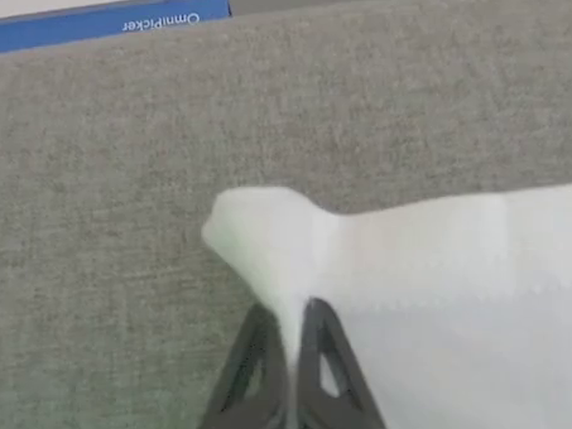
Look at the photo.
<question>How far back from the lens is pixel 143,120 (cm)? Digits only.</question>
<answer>12.2</answer>
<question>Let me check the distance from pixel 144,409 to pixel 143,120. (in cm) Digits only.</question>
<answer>5.5</answer>
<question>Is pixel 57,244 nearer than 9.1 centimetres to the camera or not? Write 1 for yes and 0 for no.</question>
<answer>0</answer>
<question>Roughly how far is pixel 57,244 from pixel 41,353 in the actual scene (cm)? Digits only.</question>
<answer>2.1</answer>
